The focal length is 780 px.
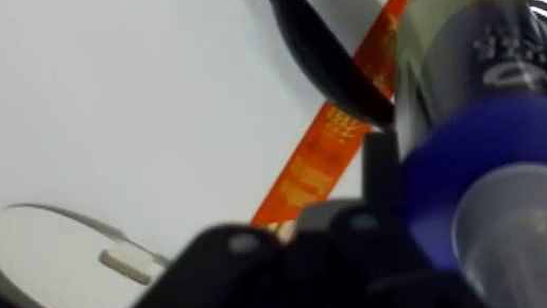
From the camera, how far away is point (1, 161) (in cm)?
44.5

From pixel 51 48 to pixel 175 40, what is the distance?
0.066 metres

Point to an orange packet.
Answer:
(382, 44)

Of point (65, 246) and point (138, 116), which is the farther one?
point (65, 246)

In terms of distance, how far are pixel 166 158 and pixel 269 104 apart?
65 mm

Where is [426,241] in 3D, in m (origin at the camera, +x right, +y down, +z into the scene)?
(0.031, 0.018, 0.156)

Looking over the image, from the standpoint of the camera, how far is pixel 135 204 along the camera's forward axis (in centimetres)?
43.9

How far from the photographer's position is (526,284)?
12.5 cm

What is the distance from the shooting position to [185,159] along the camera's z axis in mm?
422

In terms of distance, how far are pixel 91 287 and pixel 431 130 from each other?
0.343 meters

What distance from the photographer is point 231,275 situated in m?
0.112

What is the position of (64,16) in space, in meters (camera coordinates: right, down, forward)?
(-0.104, -0.070, 0.404)

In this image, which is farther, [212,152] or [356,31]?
[212,152]

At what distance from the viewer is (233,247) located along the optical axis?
11.7 cm

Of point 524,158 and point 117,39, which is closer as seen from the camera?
point 524,158

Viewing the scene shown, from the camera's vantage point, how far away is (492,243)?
13.8 centimetres

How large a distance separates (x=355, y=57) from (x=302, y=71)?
2.8cm

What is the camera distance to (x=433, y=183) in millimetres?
154
